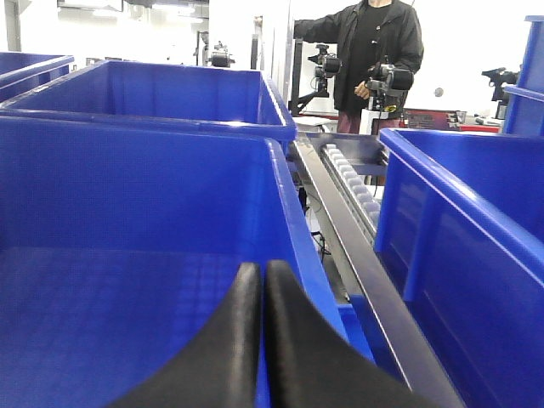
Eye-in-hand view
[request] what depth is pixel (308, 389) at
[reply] 6 cm
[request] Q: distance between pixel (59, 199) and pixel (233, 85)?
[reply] 52 cm
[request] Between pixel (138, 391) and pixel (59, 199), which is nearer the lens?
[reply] Pixel (138, 391)
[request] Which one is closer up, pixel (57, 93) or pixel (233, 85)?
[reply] Pixel (57, 93)
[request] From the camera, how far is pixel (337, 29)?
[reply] 252 cm
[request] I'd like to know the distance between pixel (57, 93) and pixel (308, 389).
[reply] 68 cm
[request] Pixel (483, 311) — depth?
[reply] 35 cm
